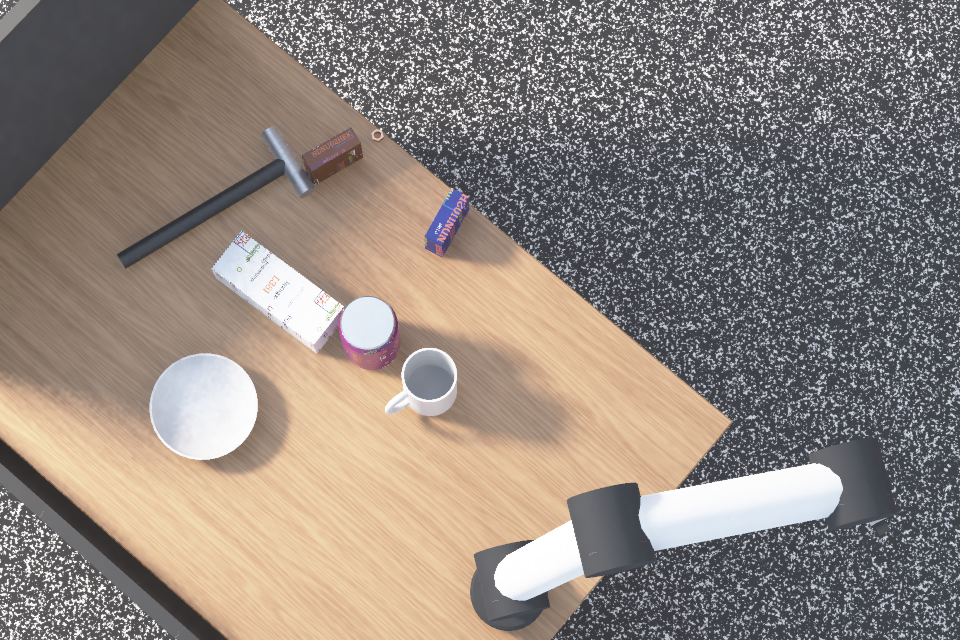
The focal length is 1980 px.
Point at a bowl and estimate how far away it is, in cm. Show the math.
Location: (203, 406)
Opposite edges: (150, 406), (257, 406)
Apparent size = 257 - 150 = 107 px
True size ~ 14.9 cm
Distance = focal length * true size / apparent size = 1980 * 14.9 / 107 = 275.7 cm
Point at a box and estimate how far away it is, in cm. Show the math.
Location: (447, 222)
Opposite edges: (430, 251), (462, 194)
Apparent size = sqrt((462 - 430)**2 + (251 - 194)**2) = 65 px
True size ~ 9.4 cm
Distance = focal length * true size / apparent size = 1980 * 9.4 / 65 = 286.3 cm
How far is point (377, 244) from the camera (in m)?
2.849
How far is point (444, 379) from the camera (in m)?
2.804
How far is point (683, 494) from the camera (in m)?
2.198
